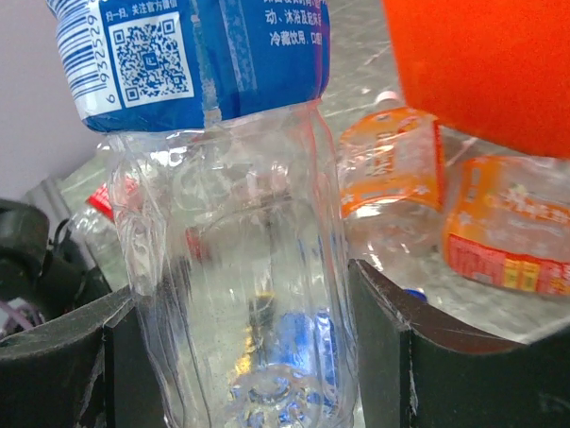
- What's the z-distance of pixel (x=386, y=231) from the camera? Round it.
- about 37 cm
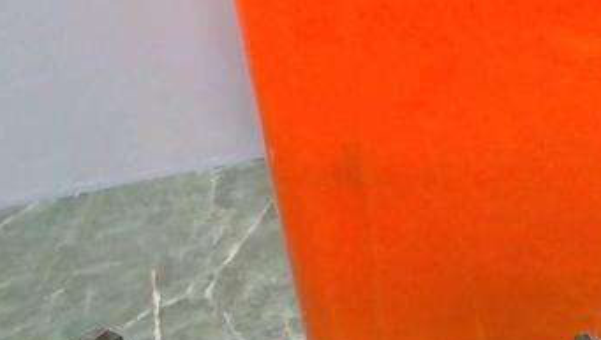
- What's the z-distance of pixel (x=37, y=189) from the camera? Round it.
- about 71 cm
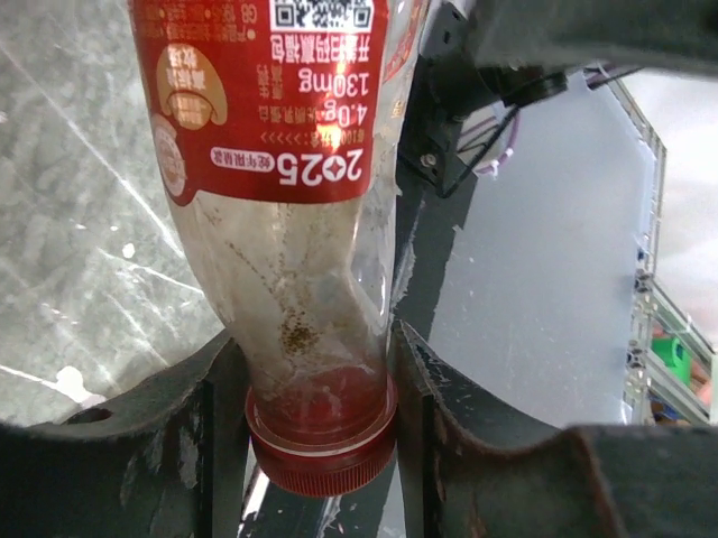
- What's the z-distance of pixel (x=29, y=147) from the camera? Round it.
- about 26 cm
